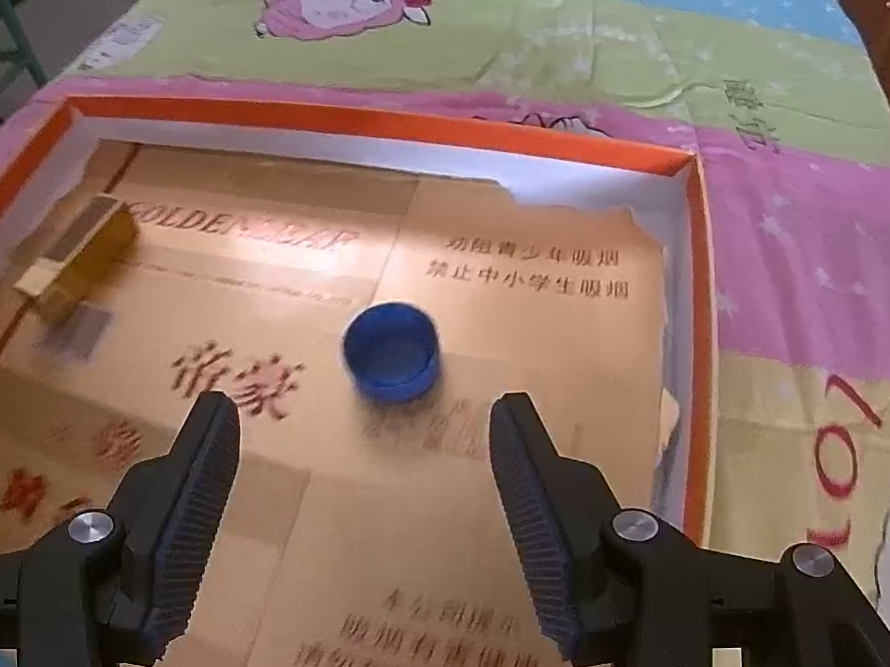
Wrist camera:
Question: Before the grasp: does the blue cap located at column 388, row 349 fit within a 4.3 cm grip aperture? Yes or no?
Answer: yes

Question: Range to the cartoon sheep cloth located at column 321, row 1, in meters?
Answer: About 0.391 m.

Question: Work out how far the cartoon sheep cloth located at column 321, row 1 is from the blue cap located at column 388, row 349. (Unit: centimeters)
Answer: roughly 27.9 cm

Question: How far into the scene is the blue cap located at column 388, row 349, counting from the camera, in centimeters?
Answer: I'd estimate 19.6 cm.

